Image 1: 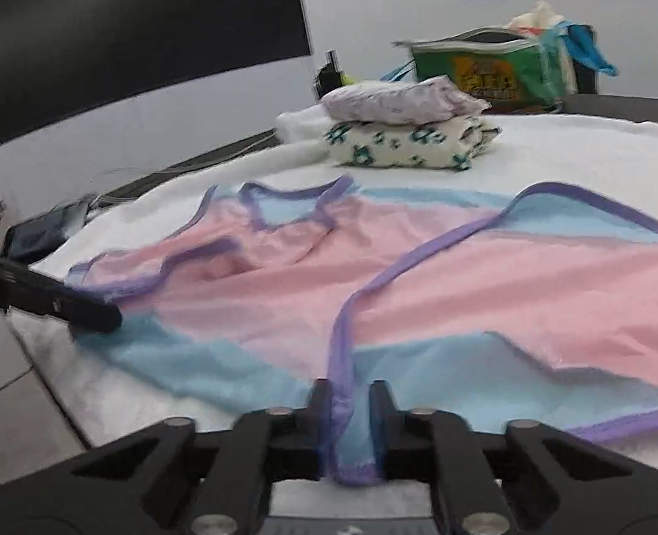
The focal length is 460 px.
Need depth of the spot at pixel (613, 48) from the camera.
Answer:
Approximately 1.948 meters.
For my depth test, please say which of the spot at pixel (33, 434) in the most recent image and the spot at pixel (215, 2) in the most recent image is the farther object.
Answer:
The spot at pixel (215, 2) in the most recent image.
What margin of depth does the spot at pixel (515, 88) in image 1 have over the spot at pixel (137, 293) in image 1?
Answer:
Approximately 0.396 meters.
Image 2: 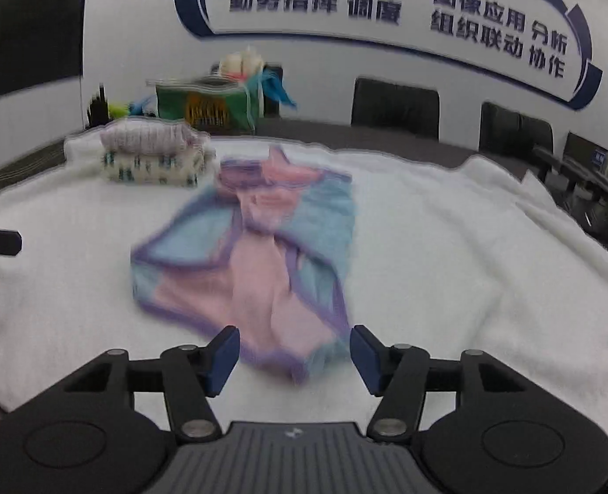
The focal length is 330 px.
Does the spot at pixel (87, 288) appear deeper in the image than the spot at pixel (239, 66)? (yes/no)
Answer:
No.
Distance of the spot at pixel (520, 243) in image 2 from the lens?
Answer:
Approximately 0.345 meters.
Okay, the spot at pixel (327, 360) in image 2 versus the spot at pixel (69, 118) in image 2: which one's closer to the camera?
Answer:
The spot at pixel (327, 360) in image 2.
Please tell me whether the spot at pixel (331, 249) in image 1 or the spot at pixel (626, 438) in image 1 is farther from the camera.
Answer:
The spot at pixel (331, 249) in image 1.
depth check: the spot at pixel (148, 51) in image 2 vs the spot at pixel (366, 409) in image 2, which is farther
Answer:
The spot at pixel (148, 51) in image 2.
